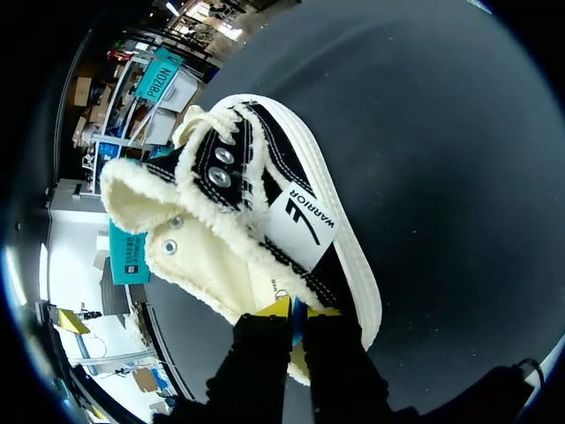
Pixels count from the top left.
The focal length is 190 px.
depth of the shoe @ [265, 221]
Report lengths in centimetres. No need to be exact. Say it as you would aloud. nine centimetres
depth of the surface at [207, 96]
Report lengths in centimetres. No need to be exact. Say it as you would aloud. twenty-nine centimetres
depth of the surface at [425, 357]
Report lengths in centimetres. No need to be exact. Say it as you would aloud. eight centimetres
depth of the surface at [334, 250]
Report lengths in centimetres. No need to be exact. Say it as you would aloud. ten centimetres
